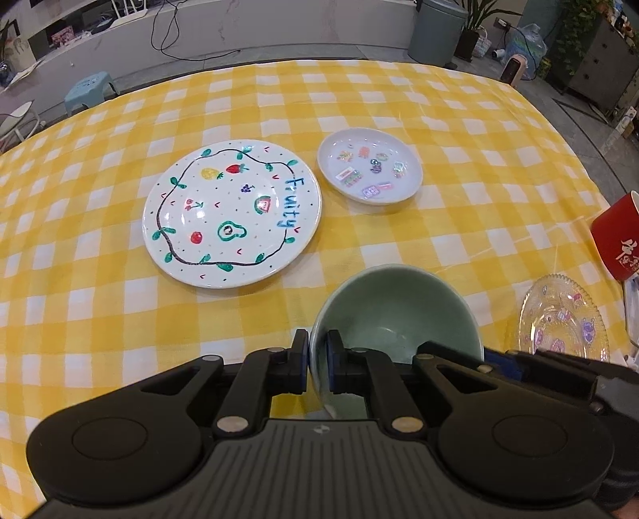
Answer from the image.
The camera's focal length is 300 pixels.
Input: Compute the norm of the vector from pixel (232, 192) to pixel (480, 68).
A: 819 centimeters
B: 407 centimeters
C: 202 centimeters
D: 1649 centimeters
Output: C
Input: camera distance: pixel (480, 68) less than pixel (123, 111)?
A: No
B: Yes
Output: A
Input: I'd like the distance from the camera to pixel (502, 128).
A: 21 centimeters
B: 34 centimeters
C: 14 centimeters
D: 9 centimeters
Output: B
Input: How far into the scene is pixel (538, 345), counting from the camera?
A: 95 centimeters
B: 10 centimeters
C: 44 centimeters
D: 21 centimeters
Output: D
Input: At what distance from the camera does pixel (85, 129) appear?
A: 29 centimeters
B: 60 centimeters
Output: A
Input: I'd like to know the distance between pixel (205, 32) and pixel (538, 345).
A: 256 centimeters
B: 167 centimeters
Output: B
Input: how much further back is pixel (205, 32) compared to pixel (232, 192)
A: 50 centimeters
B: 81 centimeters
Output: B
